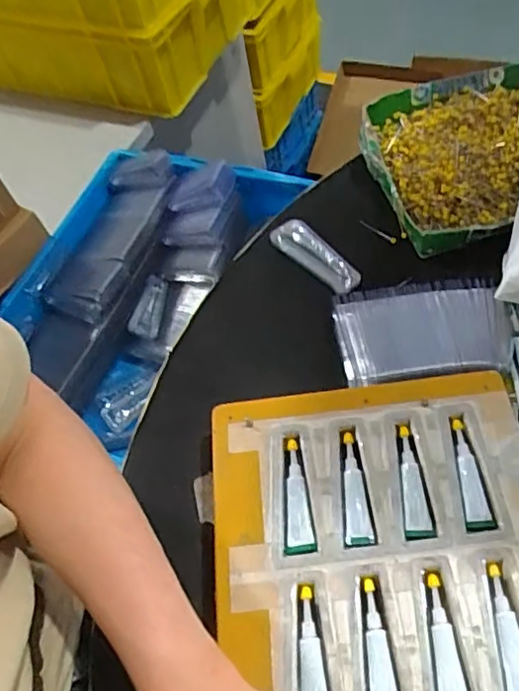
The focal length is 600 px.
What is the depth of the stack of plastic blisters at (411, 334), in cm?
50.6
